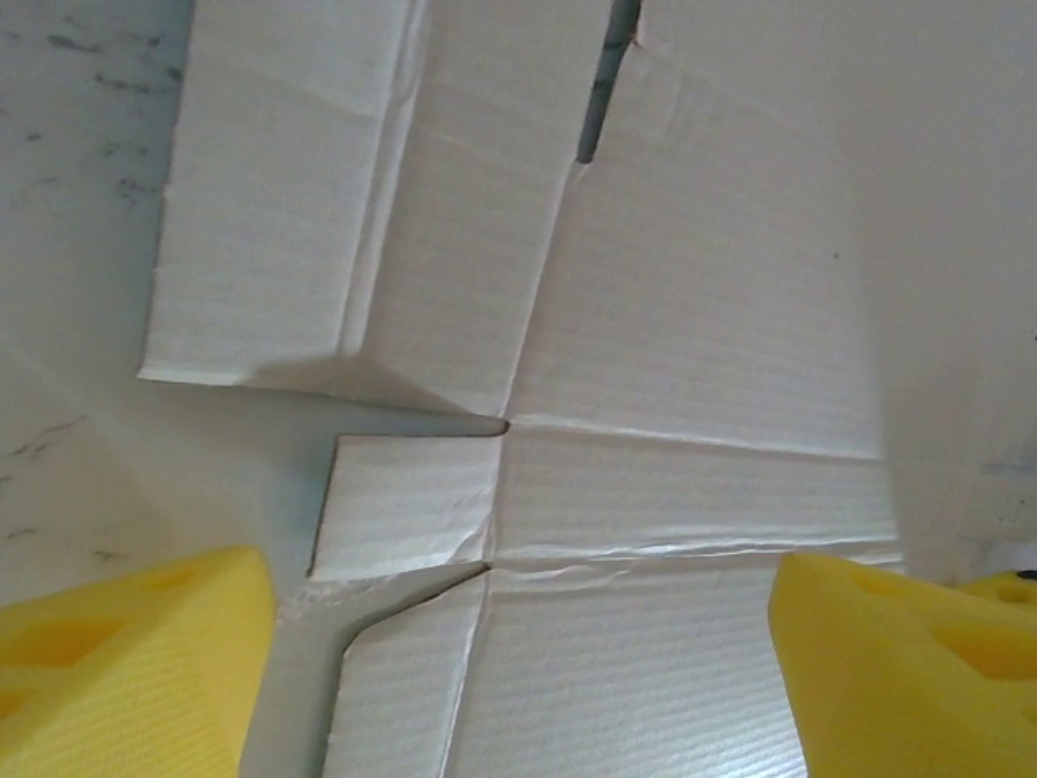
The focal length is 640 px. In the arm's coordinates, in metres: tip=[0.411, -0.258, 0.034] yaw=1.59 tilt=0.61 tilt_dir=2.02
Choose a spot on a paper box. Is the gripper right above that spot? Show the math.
Paper box: pixel (695, 292)
Spot straight below the gripper: (460, 527)
Offset right in the image ≈ 0.053 m
Offset up in the image ≈ 0.038 m
Image right, in the arm's axes = (cos(yaw), sin(yaw)) = (cos(1.59), sin(1.59)) = (-0.019, 1.000)
Image up, in the arm's axes = (-sin(yaw), cos(yaw)) = (-1.000, -0.019)
Move = offset right * image right + offset up * image up = 0.053 * (-0.019, 1.000) + 0.038 * (-1.000, -0.019) = (-0.039, 0.052) m
New position = tip + move = (0.411, -0.258) + (-0.039, 0.052) = (0.372, -0.206) m
Distance to move = sqrt((-0.039)^2 + 0.052^2) = 0.065 m
Lined up (within 0.02 m)? 0.065 >= 0.02, so no
